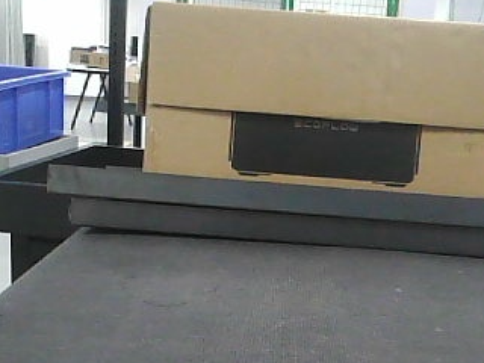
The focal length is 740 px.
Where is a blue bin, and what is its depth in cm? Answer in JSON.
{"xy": [11, 105], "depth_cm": 158.3}
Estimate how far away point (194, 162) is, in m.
0.968
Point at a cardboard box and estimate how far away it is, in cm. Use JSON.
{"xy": [394, 105], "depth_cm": 94.3}
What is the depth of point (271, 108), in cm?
94.9
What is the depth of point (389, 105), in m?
0.943
